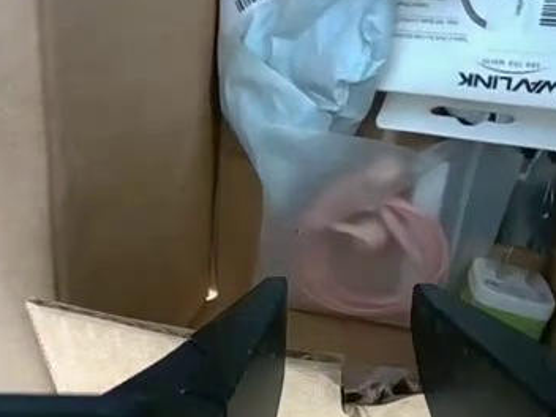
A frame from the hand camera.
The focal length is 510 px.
Question: Could you figure out which of the spot at (195, 353) and the spot at (417, 120) is farther away?
Answer: spot at (417, 120)

Question: Is the spot at (550, 185) farther from the camera than the spot at (229, 373)? (Y/N)
Answer: Y

Question: Find the depth of the spot at (460, 354). (Unit: m) Digits only.
Answer: 0.078

Question: From where this photo was taken, how far away is the spot at (188, 389), in m? Digits only.
Answer: 0.061

